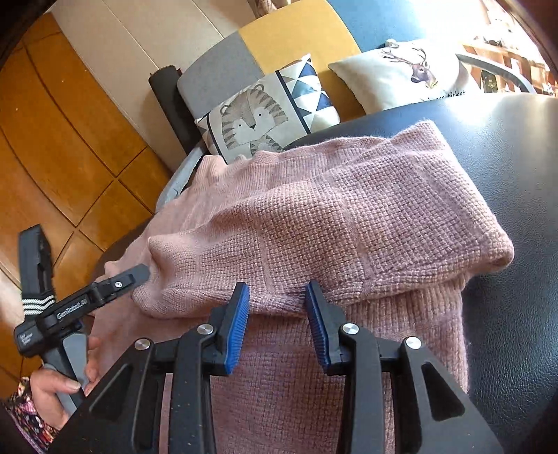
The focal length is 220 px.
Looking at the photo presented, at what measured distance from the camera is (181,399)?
44mm

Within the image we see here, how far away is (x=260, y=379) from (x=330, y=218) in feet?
0.366

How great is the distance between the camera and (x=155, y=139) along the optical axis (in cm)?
108.3

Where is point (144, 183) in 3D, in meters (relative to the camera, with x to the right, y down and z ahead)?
(-0.772, -0.287, 1.067)

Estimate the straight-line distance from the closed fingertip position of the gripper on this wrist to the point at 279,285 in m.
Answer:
0.009

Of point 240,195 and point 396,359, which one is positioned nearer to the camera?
point 396,359

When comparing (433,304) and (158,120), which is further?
(158,120)

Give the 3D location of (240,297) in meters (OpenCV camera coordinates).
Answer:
(-0.019, 0.035, 0.111)

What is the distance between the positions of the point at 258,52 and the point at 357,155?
764 mm

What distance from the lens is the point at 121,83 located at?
0.782 meters

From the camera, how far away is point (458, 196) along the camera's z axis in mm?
88

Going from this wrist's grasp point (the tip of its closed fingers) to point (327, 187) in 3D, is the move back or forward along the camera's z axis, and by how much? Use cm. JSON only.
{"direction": "forward", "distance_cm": 2.7}

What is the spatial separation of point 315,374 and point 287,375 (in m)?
0.017

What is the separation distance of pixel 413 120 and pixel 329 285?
26.2cm

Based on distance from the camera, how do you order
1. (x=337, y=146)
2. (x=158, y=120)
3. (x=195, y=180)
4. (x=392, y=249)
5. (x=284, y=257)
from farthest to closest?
(x=158, y=120)
(x=195, y=180)
(x=337, y=146)
(x=284, y=257)
(x=392, y=249)

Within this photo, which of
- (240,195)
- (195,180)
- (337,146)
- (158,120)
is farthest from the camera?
(158,120)

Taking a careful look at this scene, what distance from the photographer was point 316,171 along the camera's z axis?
212mm

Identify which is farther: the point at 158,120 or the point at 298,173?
the point at 158,120

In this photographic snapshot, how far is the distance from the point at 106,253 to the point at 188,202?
2.022ft

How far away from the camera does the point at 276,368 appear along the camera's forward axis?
0.111 meters

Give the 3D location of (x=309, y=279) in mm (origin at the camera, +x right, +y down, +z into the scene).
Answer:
(21, 29, 130)

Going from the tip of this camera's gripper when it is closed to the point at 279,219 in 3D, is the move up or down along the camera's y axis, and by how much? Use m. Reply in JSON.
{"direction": "up", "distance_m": 0.046}

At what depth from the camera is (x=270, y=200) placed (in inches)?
6.43

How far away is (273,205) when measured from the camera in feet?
0.521

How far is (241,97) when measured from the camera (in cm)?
66.3

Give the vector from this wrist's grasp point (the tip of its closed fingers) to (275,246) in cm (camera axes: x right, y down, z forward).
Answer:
(-0.2, -2.6, 2.1)

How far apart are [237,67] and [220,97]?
0.150m
